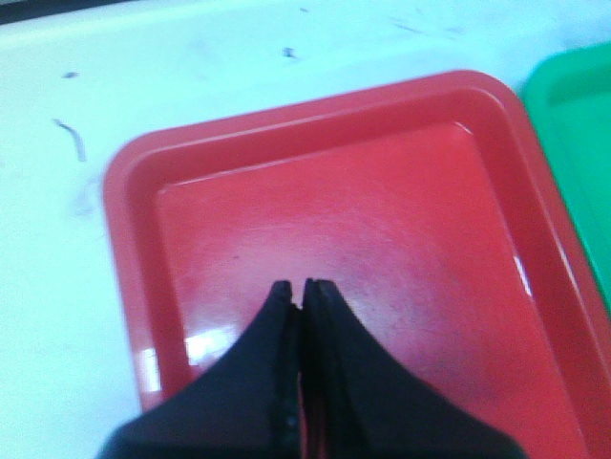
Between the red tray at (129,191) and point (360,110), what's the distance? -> 14.4 cm
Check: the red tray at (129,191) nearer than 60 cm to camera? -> Yes
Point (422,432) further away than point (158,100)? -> No
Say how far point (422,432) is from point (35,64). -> 34.1 cm
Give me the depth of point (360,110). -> 28.5 cm
